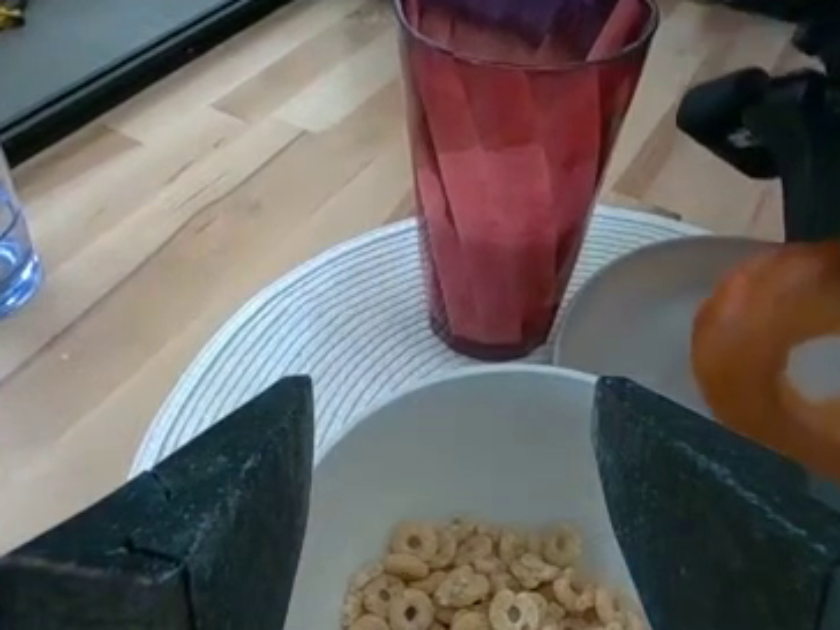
> my fingertips and the pink tumbler seen at <527, 24>, less than 10 centimetres apart? True or false?
False
